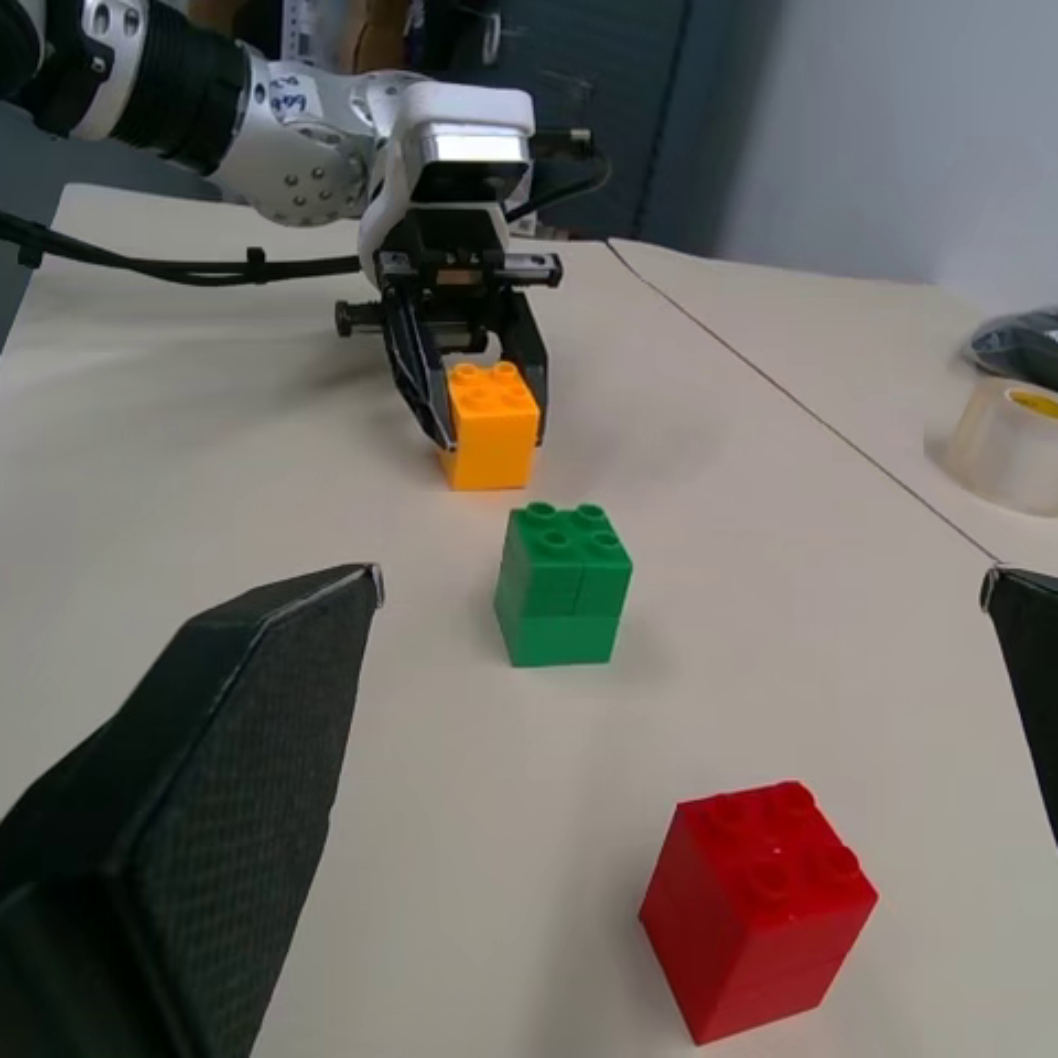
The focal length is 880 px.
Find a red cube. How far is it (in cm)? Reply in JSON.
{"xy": [759, 909], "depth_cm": 16.0}
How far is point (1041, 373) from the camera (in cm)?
66.7
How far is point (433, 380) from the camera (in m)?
0.343
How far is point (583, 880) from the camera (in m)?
0.202
